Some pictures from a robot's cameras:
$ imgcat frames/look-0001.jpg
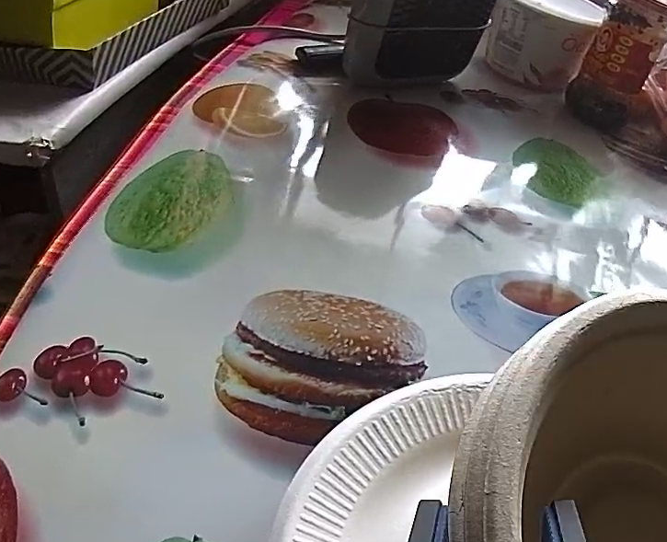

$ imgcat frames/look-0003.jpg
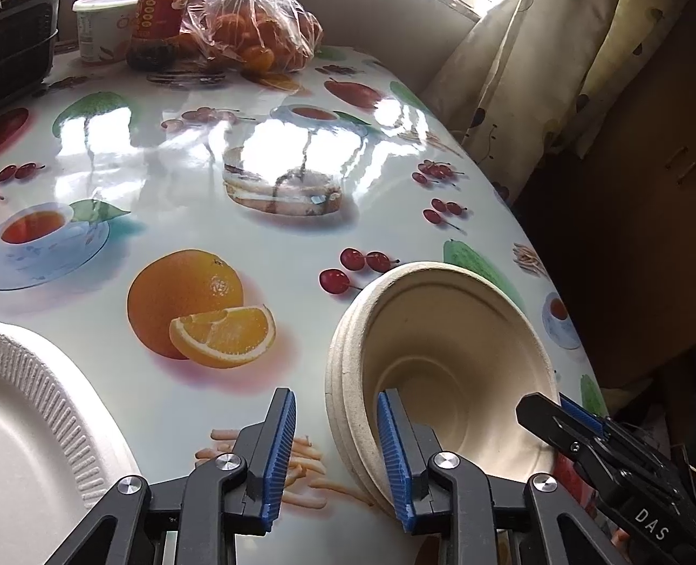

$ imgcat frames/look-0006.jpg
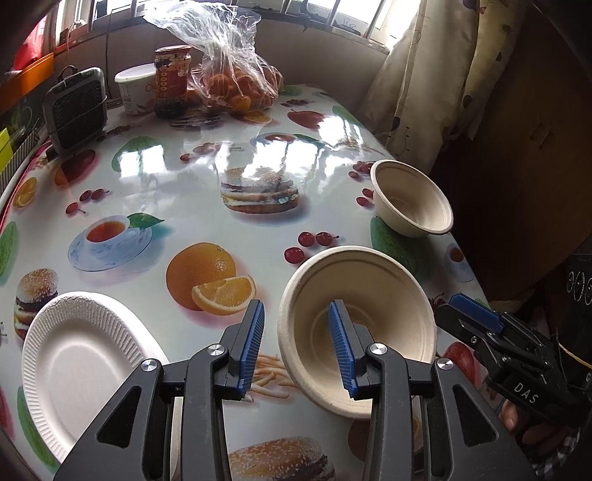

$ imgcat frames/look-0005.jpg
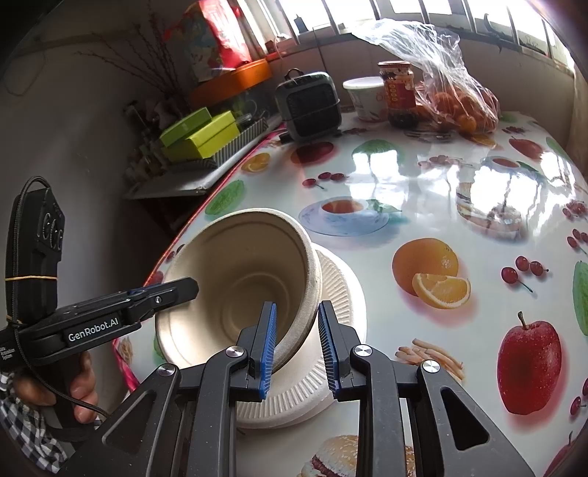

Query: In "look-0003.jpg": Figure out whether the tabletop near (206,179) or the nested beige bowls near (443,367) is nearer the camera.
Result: The nested beige bowls.
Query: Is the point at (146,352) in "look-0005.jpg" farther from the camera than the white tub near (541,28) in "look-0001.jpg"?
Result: No.
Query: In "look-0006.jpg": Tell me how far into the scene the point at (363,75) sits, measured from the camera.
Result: Approximately 57.0 centimetres.
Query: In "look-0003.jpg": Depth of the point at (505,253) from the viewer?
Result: Approximately 31.7 centimetres.
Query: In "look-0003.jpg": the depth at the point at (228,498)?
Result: Approximately 6.1 centimetres.
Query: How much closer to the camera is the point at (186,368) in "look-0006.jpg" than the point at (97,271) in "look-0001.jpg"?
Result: 21.0 centimetres.
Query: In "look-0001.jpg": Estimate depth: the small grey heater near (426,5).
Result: Approximately 38.5 centimetres.
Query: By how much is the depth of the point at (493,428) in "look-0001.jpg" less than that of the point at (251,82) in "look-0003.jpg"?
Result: 22.0 centimetres.
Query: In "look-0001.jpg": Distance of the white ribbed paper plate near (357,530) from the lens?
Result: Approximately 18.1 centimetres.
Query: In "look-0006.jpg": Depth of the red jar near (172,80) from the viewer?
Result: Approximately 25.5 centimetres.
